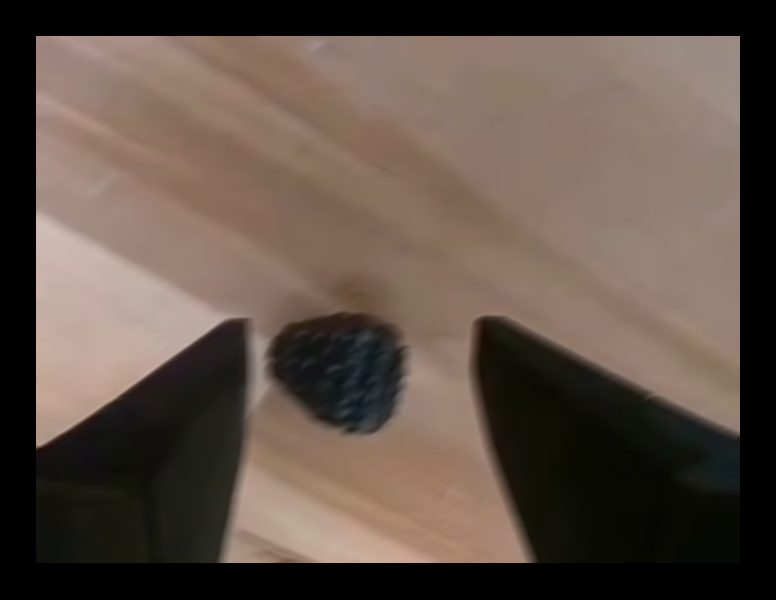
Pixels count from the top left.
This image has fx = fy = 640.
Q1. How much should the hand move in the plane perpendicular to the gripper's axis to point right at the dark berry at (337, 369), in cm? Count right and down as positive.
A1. (-0.5, +1.1)

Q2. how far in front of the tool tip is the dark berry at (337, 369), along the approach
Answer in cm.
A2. 1.0

